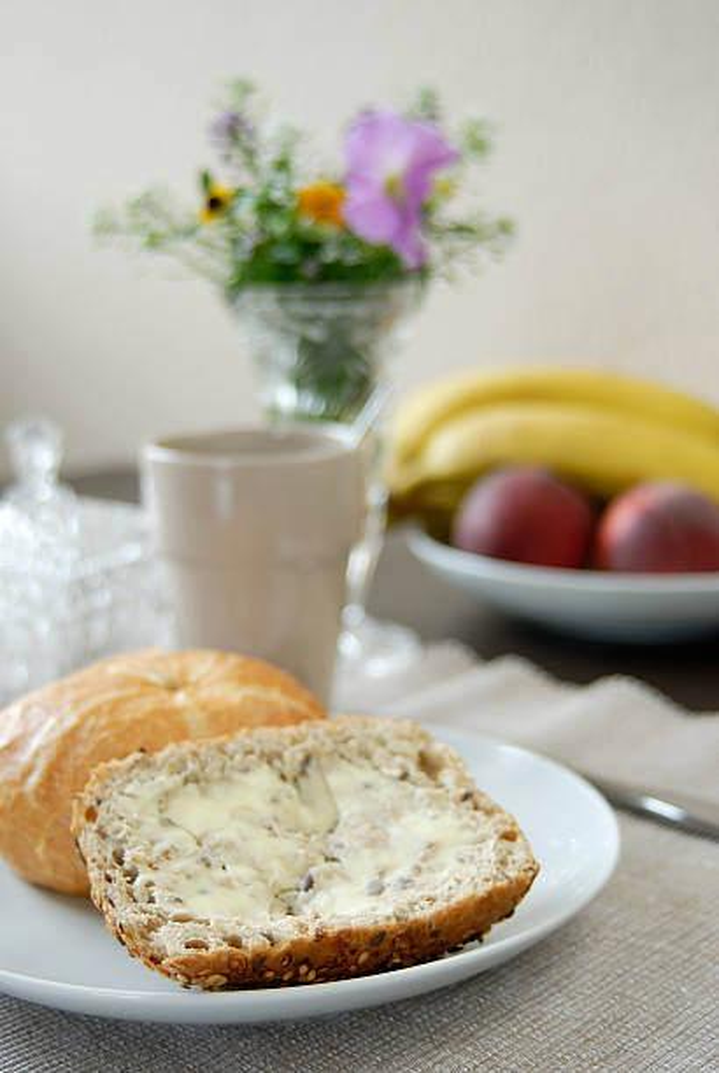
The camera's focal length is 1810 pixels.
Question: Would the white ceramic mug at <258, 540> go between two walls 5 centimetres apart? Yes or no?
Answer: no

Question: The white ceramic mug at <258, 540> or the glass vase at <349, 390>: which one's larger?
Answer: the glass vase

